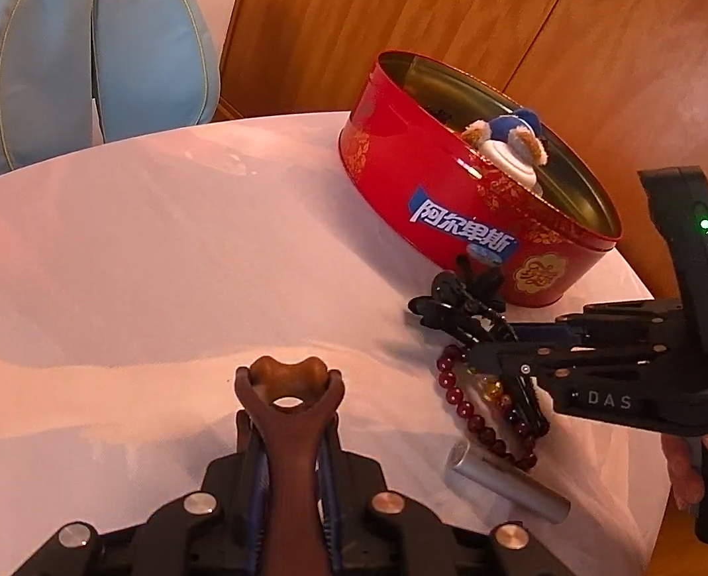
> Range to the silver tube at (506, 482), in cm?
18.2 cm
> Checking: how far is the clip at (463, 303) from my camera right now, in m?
0.226 m
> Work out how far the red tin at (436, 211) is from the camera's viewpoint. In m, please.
0.262 m
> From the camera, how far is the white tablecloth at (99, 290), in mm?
170 mm
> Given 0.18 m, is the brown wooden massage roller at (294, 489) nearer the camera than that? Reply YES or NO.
YES
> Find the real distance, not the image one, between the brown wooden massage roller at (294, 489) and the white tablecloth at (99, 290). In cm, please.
14.9 cm
